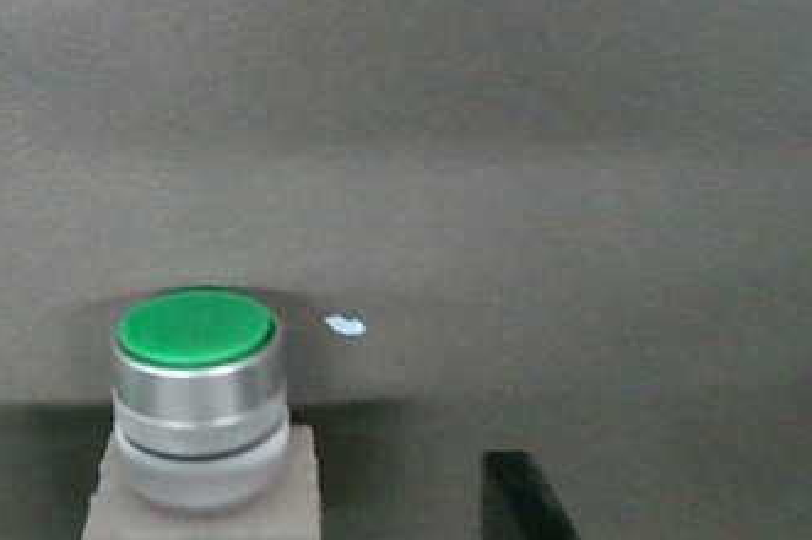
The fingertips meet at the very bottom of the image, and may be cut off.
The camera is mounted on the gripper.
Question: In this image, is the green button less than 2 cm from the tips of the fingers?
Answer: No.

